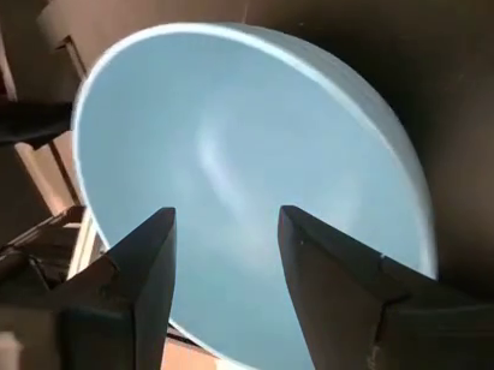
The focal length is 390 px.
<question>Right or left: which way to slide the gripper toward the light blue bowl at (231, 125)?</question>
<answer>right</answer>
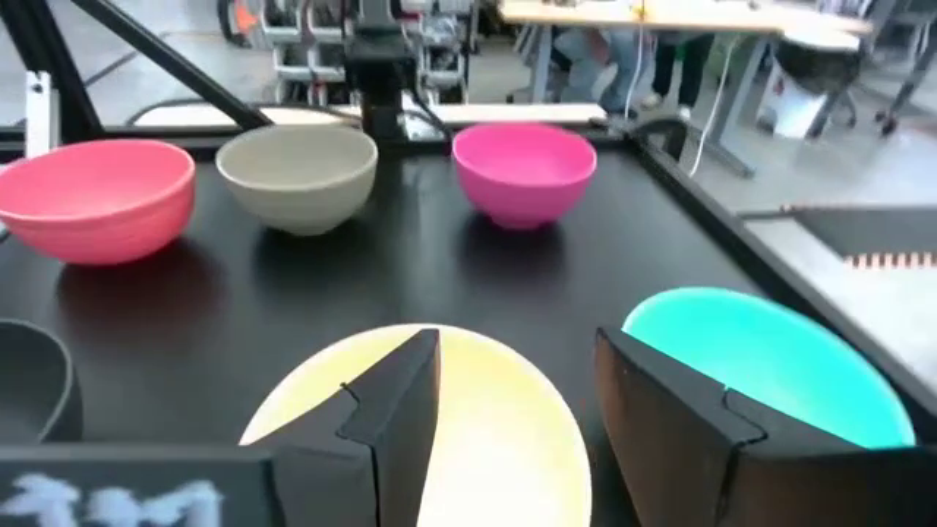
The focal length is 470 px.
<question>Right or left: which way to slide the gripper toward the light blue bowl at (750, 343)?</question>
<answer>right</answer>
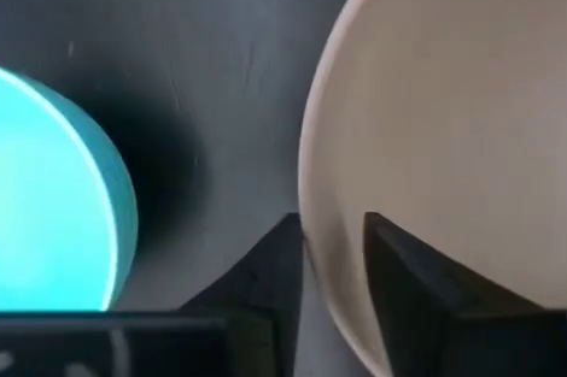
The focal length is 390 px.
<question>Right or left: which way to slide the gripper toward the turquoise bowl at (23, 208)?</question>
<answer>left</answer>
